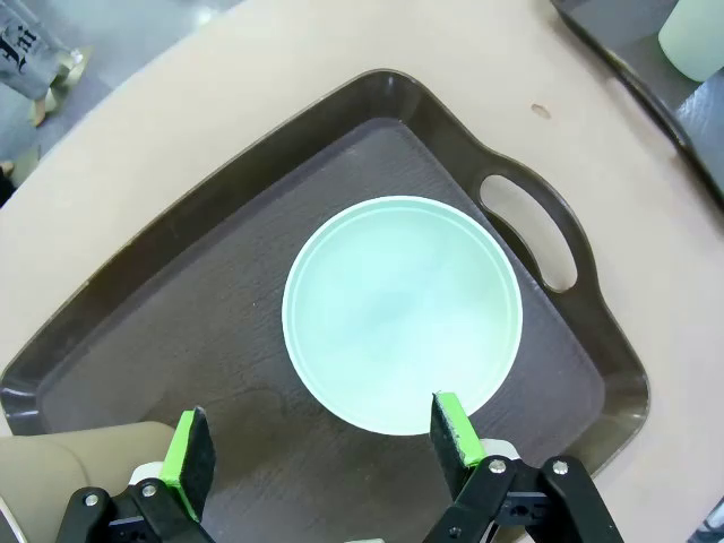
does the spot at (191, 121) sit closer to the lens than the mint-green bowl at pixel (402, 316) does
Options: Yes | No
No
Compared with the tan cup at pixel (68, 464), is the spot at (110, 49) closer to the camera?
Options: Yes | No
No
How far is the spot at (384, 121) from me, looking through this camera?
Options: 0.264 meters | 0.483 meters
0.264 meters
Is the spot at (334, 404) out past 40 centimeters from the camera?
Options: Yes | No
No
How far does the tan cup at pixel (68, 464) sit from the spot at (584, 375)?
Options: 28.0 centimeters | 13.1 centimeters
28.0 centimeters
